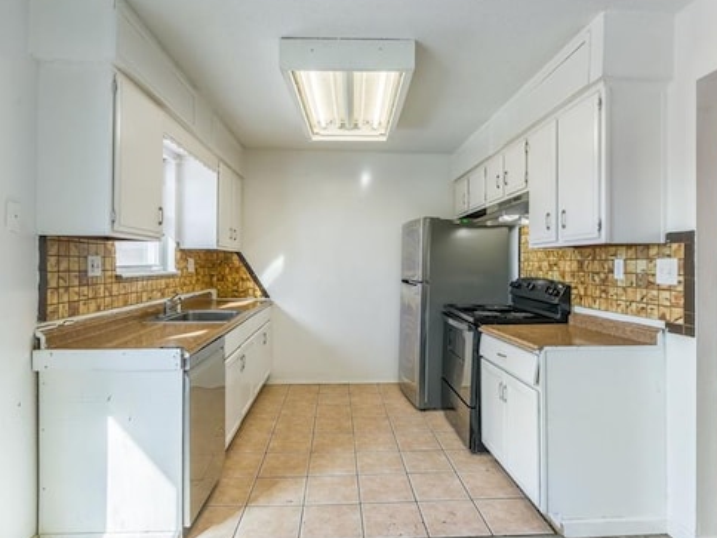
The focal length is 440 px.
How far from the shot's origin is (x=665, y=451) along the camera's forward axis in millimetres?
2100

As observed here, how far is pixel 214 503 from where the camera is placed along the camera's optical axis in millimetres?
2299

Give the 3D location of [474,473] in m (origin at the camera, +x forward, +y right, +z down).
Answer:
(2.64, 0.68, 1.20)

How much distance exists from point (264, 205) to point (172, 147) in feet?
4.72

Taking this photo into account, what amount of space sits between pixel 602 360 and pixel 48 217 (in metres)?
2.56

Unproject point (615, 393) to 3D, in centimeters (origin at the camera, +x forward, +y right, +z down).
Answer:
(210, 120, 58)

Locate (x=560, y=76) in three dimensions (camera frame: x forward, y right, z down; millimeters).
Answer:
(2314, 1066, -1018)

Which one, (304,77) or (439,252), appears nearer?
(304,77)

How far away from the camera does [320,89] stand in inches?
102

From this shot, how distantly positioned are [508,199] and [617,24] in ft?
4.16

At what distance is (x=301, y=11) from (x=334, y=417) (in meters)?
2.84

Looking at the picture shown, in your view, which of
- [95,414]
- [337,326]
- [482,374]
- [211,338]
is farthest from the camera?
[337,326]

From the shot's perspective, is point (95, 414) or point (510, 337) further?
point (510, 337)

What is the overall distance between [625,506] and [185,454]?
202 cm

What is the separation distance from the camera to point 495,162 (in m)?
3.33

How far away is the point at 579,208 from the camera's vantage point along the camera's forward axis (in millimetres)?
2227

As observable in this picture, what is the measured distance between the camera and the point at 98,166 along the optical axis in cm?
186

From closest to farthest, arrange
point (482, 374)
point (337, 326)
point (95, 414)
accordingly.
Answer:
1. point (95, 414)
2. point (482, 374)
3. point (337, 326)

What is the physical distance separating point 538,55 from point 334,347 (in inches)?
122

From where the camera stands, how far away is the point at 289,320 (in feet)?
14.4

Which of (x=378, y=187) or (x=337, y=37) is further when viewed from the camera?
(x=378, y=187)

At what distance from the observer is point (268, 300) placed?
4357mm

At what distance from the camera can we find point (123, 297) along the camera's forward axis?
2.63 metres
